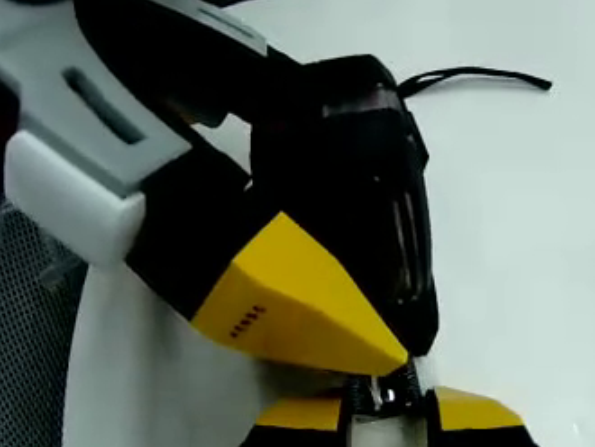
Along the camera's viewing axis, the tape measure at pixel (359,190) is 9cm out.
The distance from the camera to the point at (128,255) comes out to 8cm.
The estimated depth of the point at (206,408) from the camera is 14cm.
The point at (130,310) lies at roughly 18cm from the camera.
In the real scene, the point at (83,60) and the tape measure at pixel (359,190) are separated by 8cm, point to point.
From where the picture was taken, the point at (217,388) is about 14cm away.
